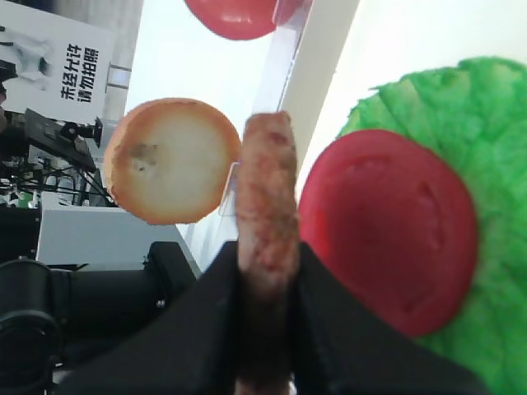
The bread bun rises 9.9 centimetres from the table.
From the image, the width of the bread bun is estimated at 8.5 centimetres.
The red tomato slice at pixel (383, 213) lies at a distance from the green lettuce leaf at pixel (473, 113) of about 4.7 centimetres.
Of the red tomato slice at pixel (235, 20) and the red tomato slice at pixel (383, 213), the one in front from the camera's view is the red tomato slice at pixel (383, 213).
